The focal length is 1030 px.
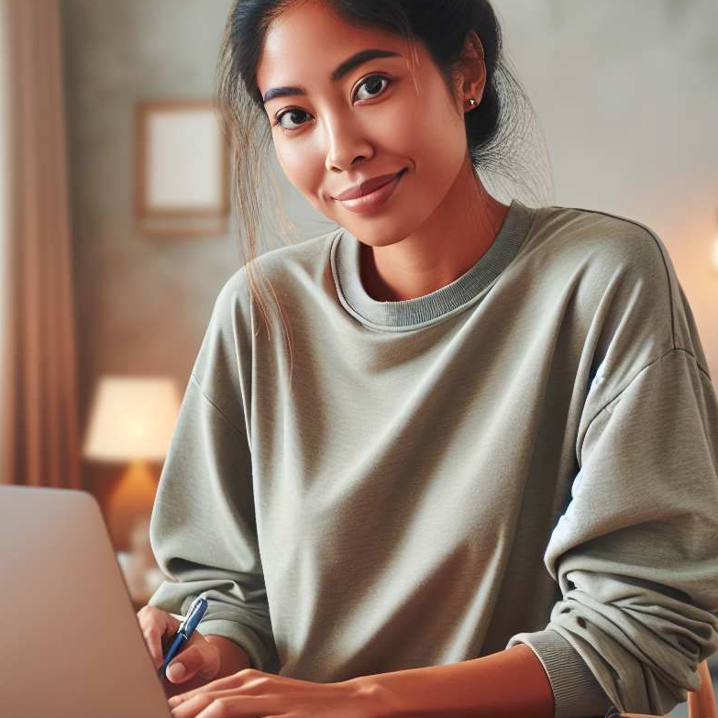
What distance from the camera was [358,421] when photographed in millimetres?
1025

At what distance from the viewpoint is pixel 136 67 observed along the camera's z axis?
4120 millimetres

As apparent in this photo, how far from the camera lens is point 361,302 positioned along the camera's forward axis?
106 centimetres

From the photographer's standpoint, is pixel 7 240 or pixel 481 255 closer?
pixel 481 255

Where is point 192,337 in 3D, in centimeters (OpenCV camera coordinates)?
(-66, -8, 410)

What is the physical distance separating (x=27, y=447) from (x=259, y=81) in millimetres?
3176

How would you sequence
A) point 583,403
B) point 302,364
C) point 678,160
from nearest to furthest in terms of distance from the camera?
1. point 583,403
2. point 302,364
3. point 678,160

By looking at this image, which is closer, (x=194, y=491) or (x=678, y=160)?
(x=194, y=491)

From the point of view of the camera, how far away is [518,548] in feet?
3.10

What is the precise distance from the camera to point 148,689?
573 mm

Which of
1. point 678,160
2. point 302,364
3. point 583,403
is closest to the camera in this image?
point 583,403

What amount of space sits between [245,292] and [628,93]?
2.86m

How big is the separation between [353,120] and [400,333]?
21 centimetres

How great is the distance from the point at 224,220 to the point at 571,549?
10.9 feet

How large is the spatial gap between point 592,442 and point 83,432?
358 cm

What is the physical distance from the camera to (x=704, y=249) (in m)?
3.60

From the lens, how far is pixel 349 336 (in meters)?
1.05

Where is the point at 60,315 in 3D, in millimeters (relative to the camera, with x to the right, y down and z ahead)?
(-1171, -170, 4109)

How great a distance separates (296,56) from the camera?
3.08 ft

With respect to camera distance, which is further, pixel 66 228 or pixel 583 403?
pixel 66 228

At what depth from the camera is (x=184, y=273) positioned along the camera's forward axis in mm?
4099

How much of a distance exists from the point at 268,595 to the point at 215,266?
123 inches

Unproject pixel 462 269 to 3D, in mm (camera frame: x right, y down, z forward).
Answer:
(105, -91, 1044)
